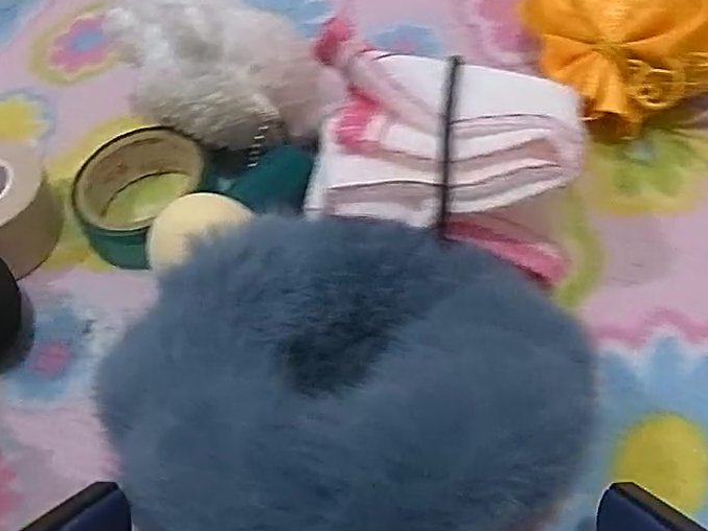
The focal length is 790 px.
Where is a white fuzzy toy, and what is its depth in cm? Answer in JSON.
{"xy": [213, 63], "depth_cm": 22.7}
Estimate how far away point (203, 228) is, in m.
0.207
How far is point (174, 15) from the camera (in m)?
0.234
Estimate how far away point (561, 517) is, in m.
0.175
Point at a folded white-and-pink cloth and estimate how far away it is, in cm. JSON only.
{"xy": [462, 154], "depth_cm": 18.6}
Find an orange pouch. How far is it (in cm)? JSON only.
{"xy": [639, 26], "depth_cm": 23.3}
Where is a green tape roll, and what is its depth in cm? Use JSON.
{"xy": [135, 188], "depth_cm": 26.0}
